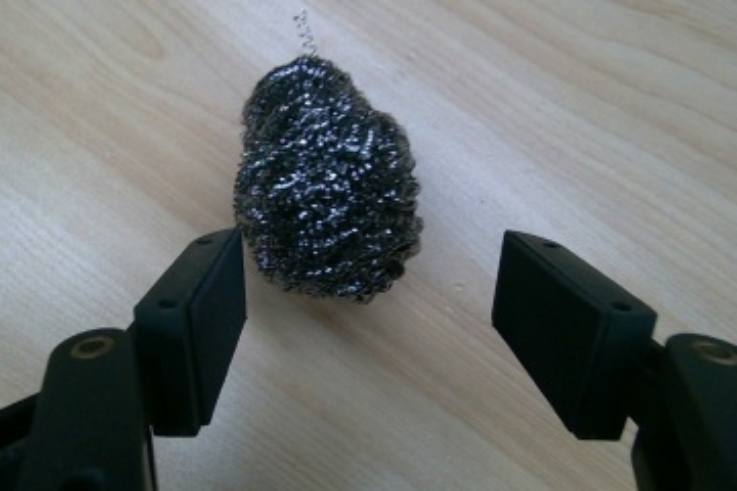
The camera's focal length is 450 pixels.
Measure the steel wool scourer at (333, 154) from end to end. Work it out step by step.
True size: about 5.9 cm
Endpoints: (318, 295), (342, 73)
Size in pixels = sqrt((342 - 318)^2 + (295 - 73)^2) = 223 px
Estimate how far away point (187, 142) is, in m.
0.155
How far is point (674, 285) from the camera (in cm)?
16.3
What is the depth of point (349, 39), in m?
0.164
